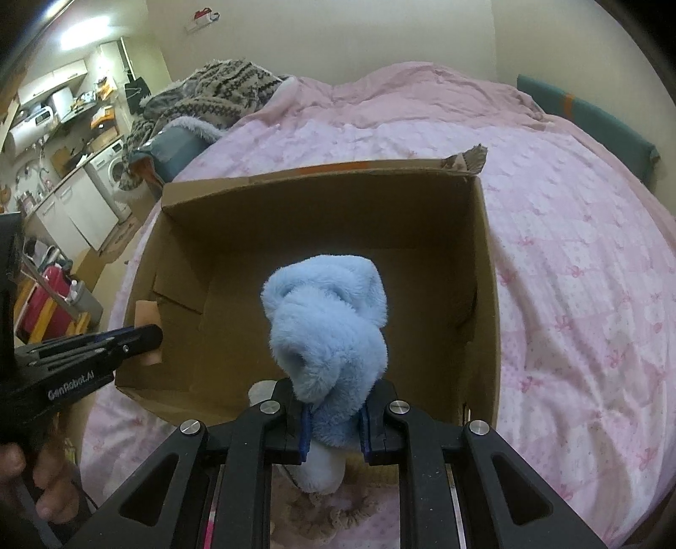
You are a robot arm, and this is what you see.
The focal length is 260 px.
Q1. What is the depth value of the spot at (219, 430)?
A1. About 6.8 cm.

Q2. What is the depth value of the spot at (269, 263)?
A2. About 27.8 cm.

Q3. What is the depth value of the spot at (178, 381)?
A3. About 23.6 cm.

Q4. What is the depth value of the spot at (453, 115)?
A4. About 74.0 cm.

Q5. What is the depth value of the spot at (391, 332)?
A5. About 22.2 cm.

